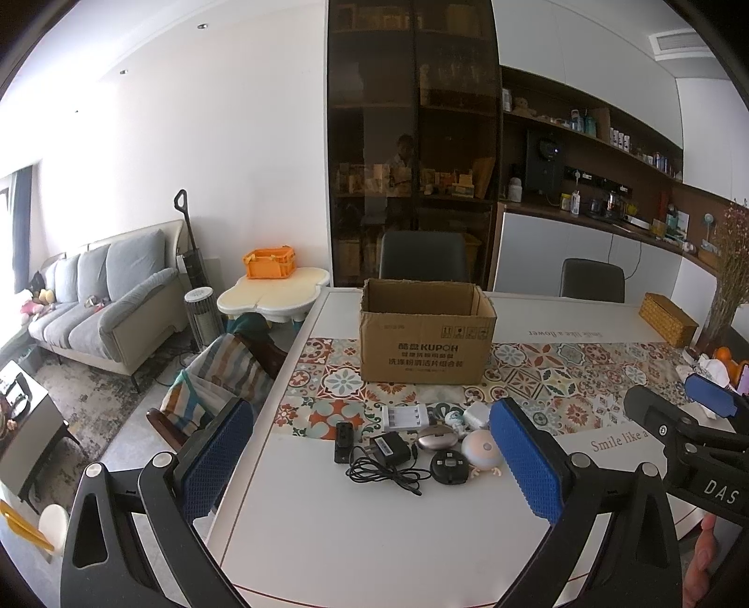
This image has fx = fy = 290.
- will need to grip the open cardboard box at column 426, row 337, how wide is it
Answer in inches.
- About 9.1 inches, judging by the image.
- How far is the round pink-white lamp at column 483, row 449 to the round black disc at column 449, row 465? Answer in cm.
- Looks like 5.8 centimeters.
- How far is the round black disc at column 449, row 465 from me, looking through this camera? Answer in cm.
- Depth: 35.1 centimeters.
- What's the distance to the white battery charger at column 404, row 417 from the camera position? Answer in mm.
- 459 millimeters, roughly.
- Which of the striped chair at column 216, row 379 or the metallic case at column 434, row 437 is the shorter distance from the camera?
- The metallic case is closest.
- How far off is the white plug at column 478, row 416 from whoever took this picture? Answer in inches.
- Approximately 16.8 inches.
